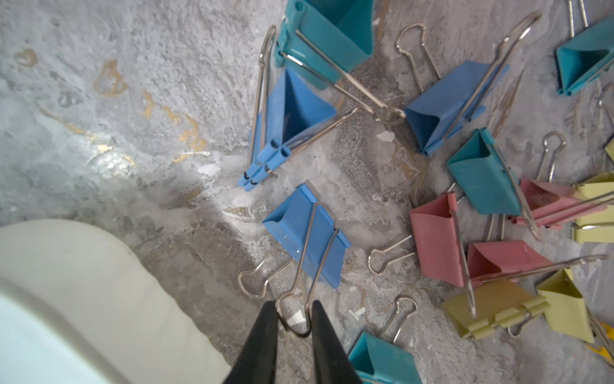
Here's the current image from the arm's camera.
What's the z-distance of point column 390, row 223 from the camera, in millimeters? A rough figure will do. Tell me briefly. Depth: 152 millimetres.
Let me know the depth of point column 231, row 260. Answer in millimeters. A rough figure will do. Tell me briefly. The depth is 134 millimetres.
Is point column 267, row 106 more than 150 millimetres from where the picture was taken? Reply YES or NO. NO.
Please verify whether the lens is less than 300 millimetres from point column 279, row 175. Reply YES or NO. YES.
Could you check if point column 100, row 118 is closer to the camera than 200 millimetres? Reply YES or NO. YES.
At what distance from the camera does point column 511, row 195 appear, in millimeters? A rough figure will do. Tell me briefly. Estimated at 144 millimetres.
